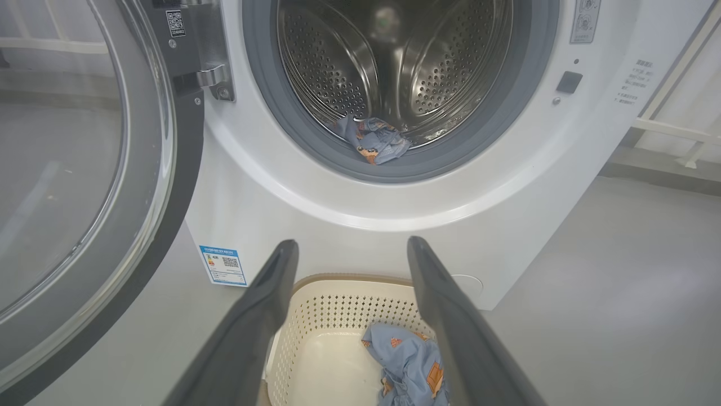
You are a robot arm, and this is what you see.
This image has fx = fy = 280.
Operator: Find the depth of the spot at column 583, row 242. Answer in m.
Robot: I'd say 0.815 m.
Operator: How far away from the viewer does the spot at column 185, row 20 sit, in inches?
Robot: It's 9.4 in away.
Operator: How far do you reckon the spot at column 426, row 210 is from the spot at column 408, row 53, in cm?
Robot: Estimated: 36.7 cm.
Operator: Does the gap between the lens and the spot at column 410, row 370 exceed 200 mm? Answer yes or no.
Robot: Yes
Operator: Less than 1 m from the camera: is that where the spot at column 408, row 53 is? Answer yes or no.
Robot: Yes
